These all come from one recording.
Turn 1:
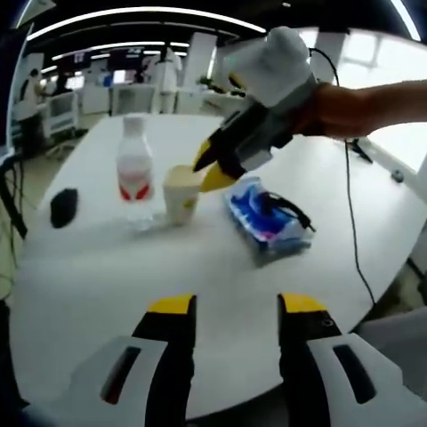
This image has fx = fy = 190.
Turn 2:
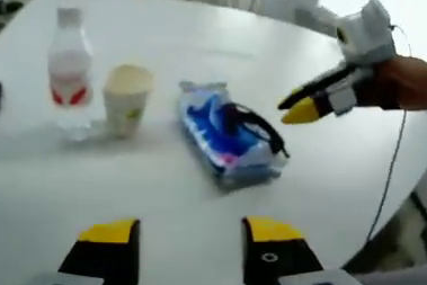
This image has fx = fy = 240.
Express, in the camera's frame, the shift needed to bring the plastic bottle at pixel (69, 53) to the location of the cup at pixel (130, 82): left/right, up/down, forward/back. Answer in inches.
1.8 to the right, 0.8 down and 3.4 forward
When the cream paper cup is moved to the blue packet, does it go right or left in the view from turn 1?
right
